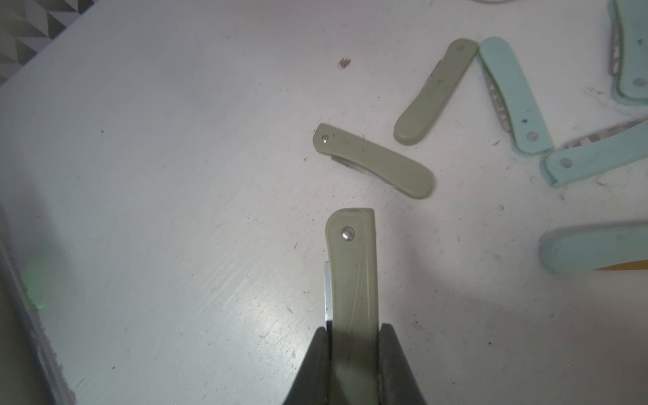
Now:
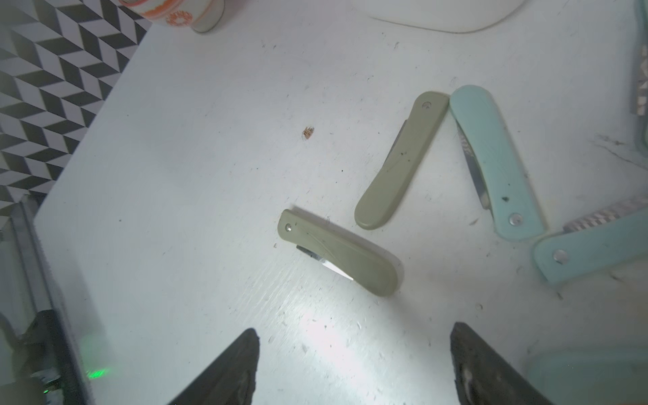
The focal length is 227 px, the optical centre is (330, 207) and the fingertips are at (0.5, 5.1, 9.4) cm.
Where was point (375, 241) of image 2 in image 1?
[410, 156]
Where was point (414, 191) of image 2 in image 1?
[445, 117]
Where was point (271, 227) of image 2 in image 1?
[301, 143]
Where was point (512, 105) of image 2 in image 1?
[527, 57]
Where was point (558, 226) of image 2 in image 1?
[561, 146]
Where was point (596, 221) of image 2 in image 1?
[588, 141]
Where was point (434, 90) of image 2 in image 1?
[466, 38]
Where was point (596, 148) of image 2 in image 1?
[585, 95]
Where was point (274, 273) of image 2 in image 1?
[303, 185]
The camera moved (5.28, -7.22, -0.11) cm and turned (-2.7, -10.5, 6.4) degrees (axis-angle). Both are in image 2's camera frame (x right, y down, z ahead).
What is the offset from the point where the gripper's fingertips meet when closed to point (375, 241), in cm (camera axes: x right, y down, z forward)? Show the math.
Match in image 1: (410, 156)
Lens distortion: small
Without the rotation = (410, 156) rotated by (2.7, 10.5, -6.4) degrees = (454, 128)
Disparity in y = 128 - 241 = -113 px
Pixels from centre = 128 - 207 = -79 px
Depth = (focal length * move down - pixels from centre * move ahead) / disparity = (227 * (-7.22) - (-79) * (-0.11)) / (-113) = (-1638.94 - 8.69) / (-113) = -1647.63 / (-113) = 14.6 cm
Right of the camera ~ 2.9 cm
Down from the camera ~ 2.0 cm
Offset = (right, down, depth) - fingertips = (2.9, 2.0, 14.6) - (0.5, 5.1, 9.4) = (2.4, -3.1, 5.2) cm
Between the fingers? no
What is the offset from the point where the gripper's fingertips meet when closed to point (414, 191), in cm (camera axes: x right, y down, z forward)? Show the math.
Match in image 1: (445, 117)
Lens distortion: small
Without the rotation = (445, 117) rotated by (2.7, 10.5, -6.4) degrees = (493, 76)
Disparity in y = 76 - 191 = -115 px
Pixels from centre = 76 - 207 = -131 px
Depth = (focal length * move down - pixels from centre * move ahead) / disparity = (227 * (-7.22) - (-131) * (-0.11)) / (-115) = (-1638.94 - 14.41) / (-115) = -1653.35 / (-115) = 14.4 cm
Right of the camera = (x - centre x) * depth / focal length = (414 - 330) * 14.4 / 227 = 5.3 cm
Down from the camera = (y - centre y) * depth / focal length = (191 - 207) * 14.4 / 227 = -1.0 cm
Offset = (right, down, depth) - fingertips = (5.3, -1.0, 14.4) - (0.5, 5.1, 9.4) = (4.8, -6.1, 5.0) cm
Between the fingers? no
